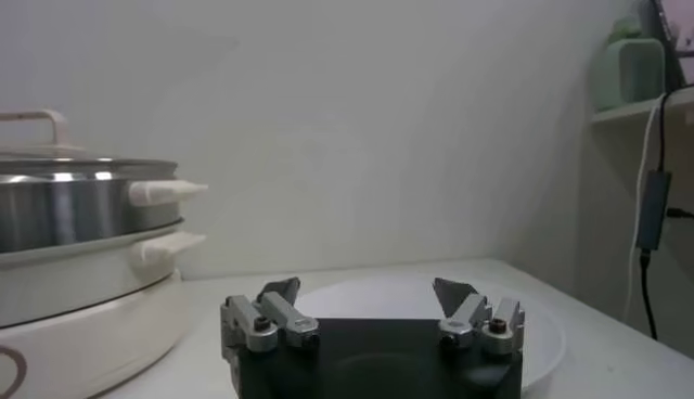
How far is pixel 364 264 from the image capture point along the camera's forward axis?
736 millimetres

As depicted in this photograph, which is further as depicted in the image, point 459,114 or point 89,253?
point 459,114

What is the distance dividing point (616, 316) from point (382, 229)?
1.854 ft

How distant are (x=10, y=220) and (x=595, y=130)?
3.075 ft

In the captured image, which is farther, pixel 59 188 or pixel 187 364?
pixel 187 364

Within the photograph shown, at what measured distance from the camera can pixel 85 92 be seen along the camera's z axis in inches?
27.12

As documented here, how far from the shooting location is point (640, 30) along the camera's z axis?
0.73 m

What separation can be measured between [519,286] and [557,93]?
1.422 ft

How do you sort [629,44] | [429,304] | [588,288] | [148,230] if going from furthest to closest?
[588,288] → [629,44] → [429,304] → [148,230]

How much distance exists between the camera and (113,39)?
68.7 centimetres

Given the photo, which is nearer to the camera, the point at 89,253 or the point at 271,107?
the point at 89,253

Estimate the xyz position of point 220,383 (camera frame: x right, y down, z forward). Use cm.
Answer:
(-12.7, 17.7, 34.3)

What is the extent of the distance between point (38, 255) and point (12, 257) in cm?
1.5

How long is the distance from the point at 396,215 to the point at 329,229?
0.14 metres

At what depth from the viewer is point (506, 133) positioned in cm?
73.7

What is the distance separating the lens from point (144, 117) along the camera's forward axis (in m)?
0.70

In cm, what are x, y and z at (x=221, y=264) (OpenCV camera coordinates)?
(-26.2, 12.8, 71.9)

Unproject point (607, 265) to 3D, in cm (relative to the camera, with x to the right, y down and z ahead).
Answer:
(56.6, 14.1, 77.6)

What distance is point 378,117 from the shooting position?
0.71m

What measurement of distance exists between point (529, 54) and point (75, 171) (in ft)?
2.59

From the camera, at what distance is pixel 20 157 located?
11.13 inches

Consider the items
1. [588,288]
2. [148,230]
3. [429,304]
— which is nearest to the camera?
[148,230]

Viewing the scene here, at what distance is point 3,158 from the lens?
10.84 inches
